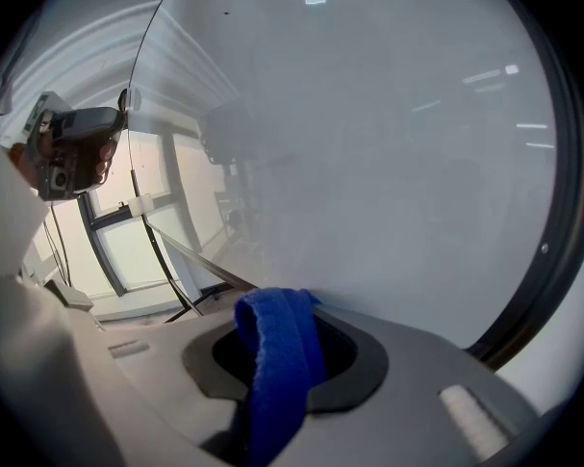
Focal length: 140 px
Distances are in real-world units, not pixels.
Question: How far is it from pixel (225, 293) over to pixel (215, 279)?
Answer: about 15 cm

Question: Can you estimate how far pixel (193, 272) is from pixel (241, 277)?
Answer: about 128 cm

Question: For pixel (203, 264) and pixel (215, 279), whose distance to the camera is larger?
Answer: pixel (215, 279)

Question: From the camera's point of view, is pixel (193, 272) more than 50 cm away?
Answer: yes

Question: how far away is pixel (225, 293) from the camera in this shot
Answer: about 120 cm

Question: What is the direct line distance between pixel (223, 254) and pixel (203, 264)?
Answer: about 9 cm

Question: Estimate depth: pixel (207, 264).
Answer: about 21 cm

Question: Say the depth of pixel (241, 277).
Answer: about 16 cm

